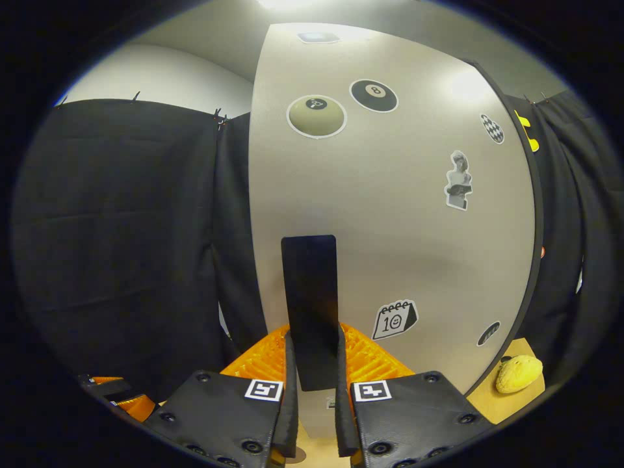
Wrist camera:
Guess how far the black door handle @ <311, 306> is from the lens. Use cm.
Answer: 10.5
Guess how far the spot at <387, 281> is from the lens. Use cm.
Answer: 14.5
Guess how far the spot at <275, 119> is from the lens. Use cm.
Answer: 13.5
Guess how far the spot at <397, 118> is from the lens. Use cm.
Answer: 14.4
